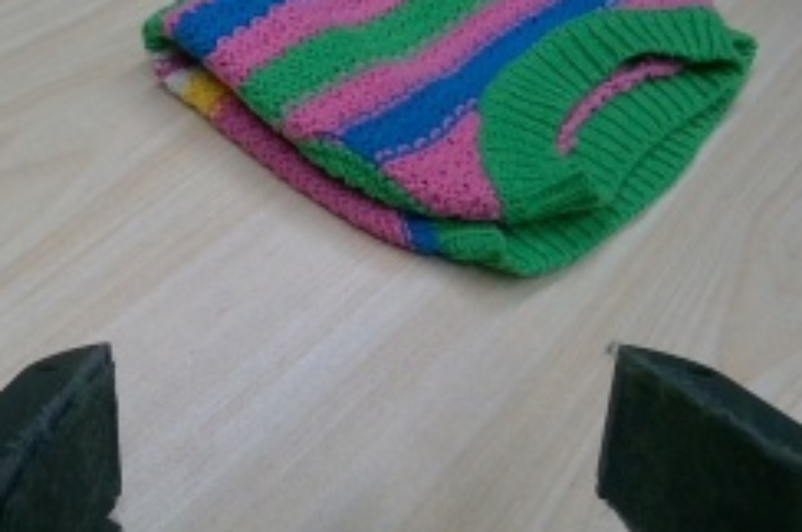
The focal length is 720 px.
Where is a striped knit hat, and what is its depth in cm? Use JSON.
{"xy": [481, 93], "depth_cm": 19.8}
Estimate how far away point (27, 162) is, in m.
0.197
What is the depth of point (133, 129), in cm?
20.6
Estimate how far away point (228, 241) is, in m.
0.185
